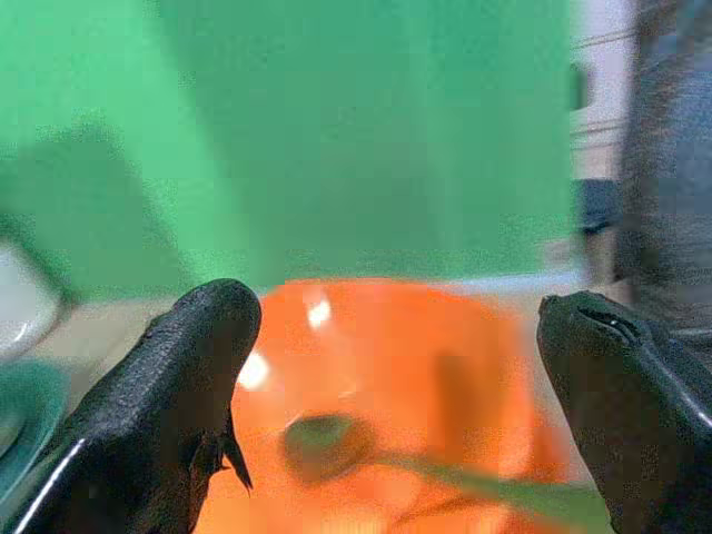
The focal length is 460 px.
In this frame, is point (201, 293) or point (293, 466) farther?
point (293, 466)

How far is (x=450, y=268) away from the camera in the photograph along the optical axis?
369mm

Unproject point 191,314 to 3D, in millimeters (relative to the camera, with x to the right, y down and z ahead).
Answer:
(-29, 8, 78)

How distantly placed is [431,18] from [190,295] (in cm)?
24.6

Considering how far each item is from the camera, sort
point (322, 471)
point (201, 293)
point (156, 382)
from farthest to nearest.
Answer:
point (322, 471), point (201, 293), point (156, 382)

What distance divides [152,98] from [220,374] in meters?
0.337

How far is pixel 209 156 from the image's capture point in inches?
14.45

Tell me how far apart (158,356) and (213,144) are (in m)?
0.325

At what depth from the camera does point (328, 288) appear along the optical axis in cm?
31.3

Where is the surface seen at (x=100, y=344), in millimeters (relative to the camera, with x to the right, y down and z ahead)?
(-259, 79, 452)

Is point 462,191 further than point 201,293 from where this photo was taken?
Yes

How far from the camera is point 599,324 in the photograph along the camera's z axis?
0.079 m

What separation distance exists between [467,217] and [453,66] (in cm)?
10.8

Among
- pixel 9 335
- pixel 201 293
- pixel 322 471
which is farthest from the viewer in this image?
pixel 9 335

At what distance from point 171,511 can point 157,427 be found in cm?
1.5

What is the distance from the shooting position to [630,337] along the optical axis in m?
0.072

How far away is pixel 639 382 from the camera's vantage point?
2.68 inches

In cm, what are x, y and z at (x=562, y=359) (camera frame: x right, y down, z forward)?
(4.1, 1.9, 9.0)

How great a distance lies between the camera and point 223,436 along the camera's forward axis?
83 mm

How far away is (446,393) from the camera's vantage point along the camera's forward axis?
26.4 centimetres

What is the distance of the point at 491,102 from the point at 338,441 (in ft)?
0.755

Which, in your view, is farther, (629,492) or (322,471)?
(322,471)

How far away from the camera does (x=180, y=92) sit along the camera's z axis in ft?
1.120
